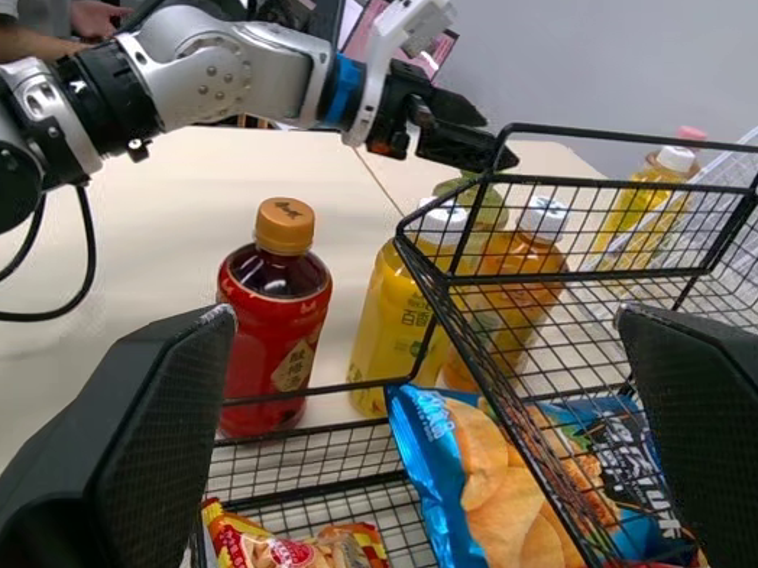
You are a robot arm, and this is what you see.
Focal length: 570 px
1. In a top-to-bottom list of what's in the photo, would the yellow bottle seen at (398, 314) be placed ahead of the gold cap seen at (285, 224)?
no
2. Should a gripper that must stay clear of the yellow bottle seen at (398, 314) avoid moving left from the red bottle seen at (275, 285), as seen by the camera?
no
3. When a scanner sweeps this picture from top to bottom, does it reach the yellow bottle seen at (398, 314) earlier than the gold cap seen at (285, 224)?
no
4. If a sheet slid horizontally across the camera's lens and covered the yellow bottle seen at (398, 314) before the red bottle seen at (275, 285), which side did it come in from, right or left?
right
